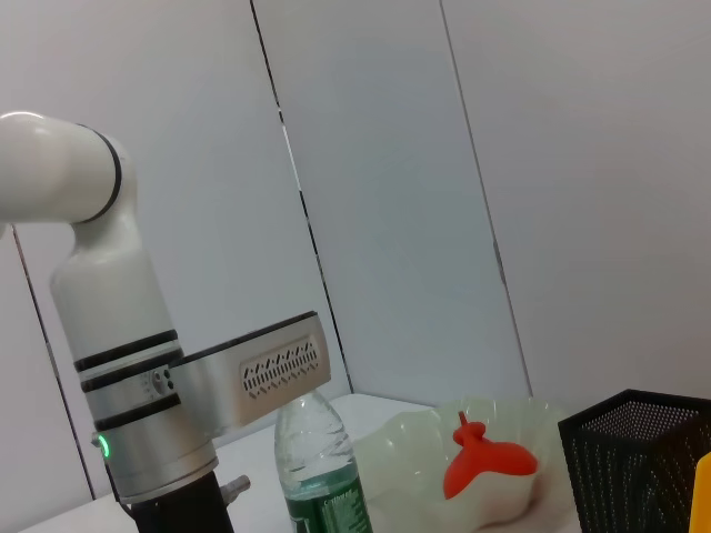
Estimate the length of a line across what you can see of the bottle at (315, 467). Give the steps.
Actual size ≈ 6.0 cm
Edge pixels: (279, 476), (355, 458)
Size in the image = √((355 - 279)² + (476 - 458)²) = 78 px
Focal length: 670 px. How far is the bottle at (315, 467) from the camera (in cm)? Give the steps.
Depth = focal length × actual size / size in the image = 670 × 6.0 / 78 = 51.5 cm
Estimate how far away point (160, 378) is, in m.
0.41
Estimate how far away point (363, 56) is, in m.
0.84
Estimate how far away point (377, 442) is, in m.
0.67
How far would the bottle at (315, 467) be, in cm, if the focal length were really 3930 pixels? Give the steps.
Depth = focal length × actual size / size in the image = 3930 × 6.0 / 78 = 302.3 cm
